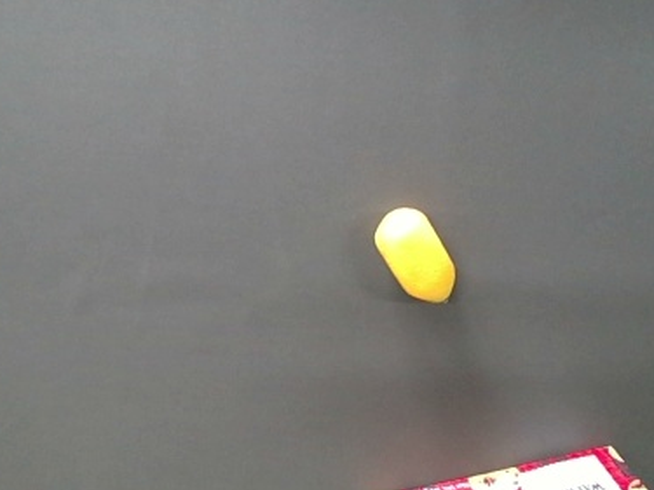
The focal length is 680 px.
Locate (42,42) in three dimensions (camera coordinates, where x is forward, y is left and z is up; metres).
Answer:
(0.548, 0.228, 0.162)

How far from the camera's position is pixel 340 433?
0.60 meters

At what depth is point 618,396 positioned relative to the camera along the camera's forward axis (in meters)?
0.60

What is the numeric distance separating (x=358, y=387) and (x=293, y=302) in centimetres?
9.7

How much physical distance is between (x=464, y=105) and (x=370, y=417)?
0.925 ft

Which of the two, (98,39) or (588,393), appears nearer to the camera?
(98,39)

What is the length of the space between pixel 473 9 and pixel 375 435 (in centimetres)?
37.0

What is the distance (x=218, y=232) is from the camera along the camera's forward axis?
576mm

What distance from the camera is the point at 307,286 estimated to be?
0.58m

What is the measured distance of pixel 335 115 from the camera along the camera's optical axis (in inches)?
22.08

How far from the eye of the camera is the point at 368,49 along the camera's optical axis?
554 millimetres

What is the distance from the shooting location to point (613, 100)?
56.6 centimetres

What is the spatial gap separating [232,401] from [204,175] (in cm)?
20.2

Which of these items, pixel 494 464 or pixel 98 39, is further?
pixel 494 464

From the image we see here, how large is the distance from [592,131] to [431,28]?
0.16 metres

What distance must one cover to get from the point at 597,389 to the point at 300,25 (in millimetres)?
405

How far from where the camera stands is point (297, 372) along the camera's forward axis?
596 mm

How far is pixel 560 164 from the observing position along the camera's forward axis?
0.57 meters

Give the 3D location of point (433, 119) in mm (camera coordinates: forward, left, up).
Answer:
(564, -87, 102)

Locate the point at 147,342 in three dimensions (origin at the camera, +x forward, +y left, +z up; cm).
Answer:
(58.9, 15.8, -8.6)
